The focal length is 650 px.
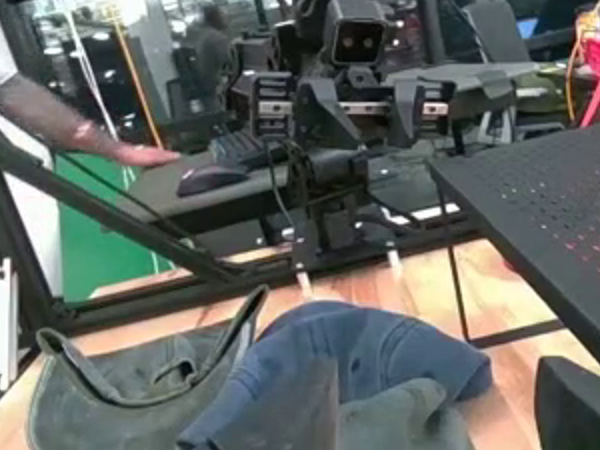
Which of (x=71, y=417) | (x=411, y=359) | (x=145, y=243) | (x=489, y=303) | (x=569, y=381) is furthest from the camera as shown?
(x=145, y=243)

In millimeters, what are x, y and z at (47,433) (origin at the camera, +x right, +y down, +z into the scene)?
(-182, 152, 486)

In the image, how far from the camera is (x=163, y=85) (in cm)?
424.8

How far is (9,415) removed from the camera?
62.4 centimetres

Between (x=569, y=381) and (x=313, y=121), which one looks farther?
(x=313, y=121)

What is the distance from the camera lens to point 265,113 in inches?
22.49

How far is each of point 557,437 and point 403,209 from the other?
0.845m

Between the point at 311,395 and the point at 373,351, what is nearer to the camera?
the point at 311,395

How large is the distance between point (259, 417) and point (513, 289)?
0.551 metres

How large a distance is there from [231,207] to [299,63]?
0.491 m

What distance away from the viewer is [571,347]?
1.525ft

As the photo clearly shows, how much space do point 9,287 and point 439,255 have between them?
48.1 centimetres

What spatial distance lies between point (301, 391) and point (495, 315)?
1.623ft

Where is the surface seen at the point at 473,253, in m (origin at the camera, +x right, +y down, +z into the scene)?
(0.196, 0.032, 0.713)

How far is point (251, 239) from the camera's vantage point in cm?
112.0

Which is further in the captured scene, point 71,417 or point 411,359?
point 71,417

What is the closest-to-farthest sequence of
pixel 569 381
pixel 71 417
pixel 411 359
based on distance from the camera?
pixel 569 381, pixel 411 359, pixel 71 417

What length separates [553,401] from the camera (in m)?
0.091

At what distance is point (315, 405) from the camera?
8.4cm

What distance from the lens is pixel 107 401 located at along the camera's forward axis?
540 mm

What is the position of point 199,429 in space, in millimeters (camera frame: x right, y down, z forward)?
(-63, 129, 411)

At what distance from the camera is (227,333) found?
22.83 inches

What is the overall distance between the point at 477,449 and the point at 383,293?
11.47 inches
